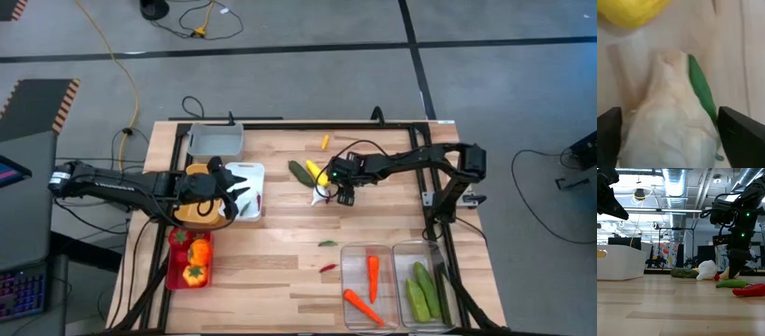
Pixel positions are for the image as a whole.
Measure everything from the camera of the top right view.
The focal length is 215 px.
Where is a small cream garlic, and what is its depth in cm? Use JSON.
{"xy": [666, 128], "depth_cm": 8.3}
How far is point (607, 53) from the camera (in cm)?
11.1
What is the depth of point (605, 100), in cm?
11.2
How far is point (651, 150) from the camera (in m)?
0.08
